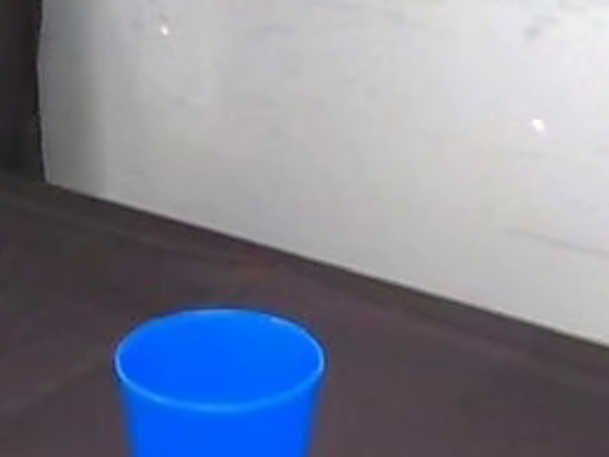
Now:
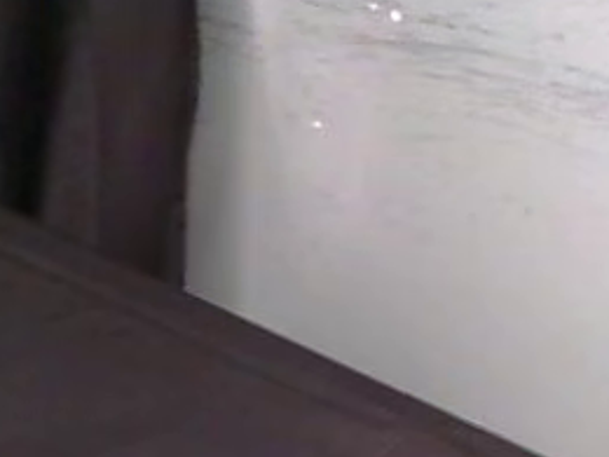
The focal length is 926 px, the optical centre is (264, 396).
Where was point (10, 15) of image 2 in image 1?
out of view
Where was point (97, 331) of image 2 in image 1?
out of view
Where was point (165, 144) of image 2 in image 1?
[11, 54]
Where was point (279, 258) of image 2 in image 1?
[140, 172]
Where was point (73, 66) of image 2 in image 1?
out of view
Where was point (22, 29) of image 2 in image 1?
out of view
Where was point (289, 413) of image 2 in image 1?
[146, 264]
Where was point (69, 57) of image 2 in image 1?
out of view
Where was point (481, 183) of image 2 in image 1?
[325, 69]
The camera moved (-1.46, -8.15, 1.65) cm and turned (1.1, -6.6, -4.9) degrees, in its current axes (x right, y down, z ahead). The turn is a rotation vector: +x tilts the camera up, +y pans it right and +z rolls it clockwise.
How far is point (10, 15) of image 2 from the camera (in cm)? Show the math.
Same point in image 1: out of view, so can't triangulate
Depth ~ 81.4 cm
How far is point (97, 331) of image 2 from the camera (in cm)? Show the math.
Same point in image 1: out of view, so can't triangulate
Depth ~ 62.8 cm
